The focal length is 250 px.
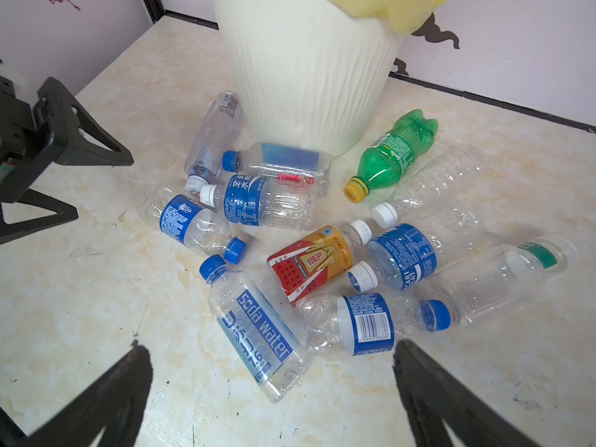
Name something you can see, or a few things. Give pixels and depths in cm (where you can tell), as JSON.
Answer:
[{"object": "soda water bottle", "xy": [257, 332]}, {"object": "green bottle", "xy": [395, 151], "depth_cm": 35.2}]

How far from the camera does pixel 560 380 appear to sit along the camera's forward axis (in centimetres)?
30.9

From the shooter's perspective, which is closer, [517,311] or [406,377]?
[406,377]

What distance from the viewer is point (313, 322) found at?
27.1 cm

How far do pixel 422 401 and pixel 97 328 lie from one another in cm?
38.1

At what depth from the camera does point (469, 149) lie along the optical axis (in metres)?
0.354

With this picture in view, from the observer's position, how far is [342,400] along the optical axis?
0.291 metres

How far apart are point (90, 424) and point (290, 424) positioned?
27.1 centimetres

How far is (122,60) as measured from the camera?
0.516m

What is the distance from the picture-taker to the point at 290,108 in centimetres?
31.0

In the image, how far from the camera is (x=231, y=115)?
0.394 m

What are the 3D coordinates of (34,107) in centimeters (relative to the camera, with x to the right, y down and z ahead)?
(-19.0, -7.8, 15.8)

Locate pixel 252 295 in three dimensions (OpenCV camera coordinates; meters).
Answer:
(-0.052, 0.074, 0.275)

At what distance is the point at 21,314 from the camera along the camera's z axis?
30.9cm

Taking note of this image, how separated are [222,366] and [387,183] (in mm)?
310

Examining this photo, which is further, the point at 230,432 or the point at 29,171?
the point at 230,432

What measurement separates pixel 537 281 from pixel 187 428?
402 mm

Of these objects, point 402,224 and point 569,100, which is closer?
point 402,224
